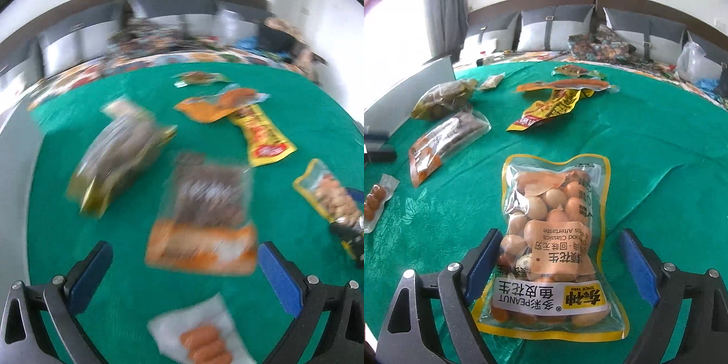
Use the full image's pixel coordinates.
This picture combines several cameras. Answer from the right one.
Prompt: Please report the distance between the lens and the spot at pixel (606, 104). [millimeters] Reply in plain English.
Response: From where the picture was taken, the spot at pixel (606, 104) is about 225 millimeters away.

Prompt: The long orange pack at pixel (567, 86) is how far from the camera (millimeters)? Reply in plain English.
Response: The z-distance from the camera to the long orange pack at pixel (567, 86) is 237 millimeters.

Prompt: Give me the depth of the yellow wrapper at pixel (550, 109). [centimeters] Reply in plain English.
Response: In camera coordinates, the yellow wrapper at pixel (550, 109) has a depth of 19.2 centimeters.

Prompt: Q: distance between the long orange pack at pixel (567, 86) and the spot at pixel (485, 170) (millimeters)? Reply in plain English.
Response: From the long orange pack at pixel (567, 86) to the spot at pixel (485, 170) it is 182 millimeters.

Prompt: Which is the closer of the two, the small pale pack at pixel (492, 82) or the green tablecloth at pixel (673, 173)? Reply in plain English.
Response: Between the small pale pack at pixel (492, 82) and the green tablecloth at pixel (673, 173), the one more in the foreground is the green tablecloth.

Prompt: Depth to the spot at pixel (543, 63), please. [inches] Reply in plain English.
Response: The spot at pixel (543, 63) appears at a camera distance of 16.5 inches.

